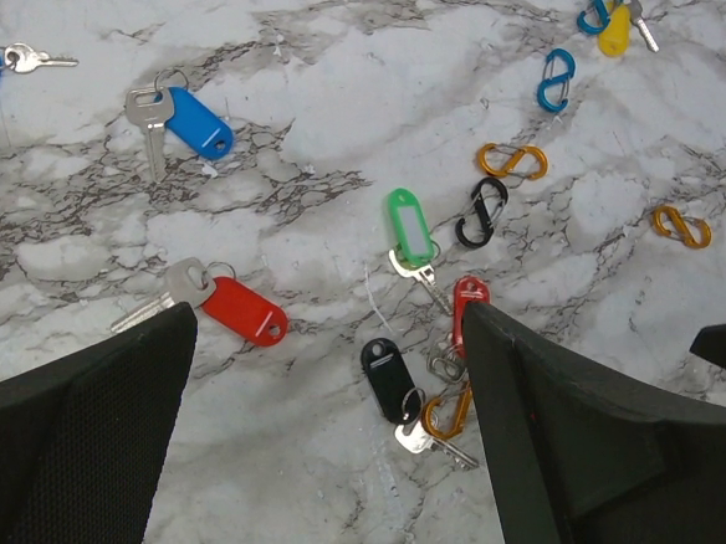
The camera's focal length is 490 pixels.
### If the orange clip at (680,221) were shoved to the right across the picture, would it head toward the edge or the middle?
the edge

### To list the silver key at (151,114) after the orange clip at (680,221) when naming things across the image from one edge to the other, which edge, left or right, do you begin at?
right

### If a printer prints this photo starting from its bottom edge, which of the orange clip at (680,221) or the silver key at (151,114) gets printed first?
the orange clip

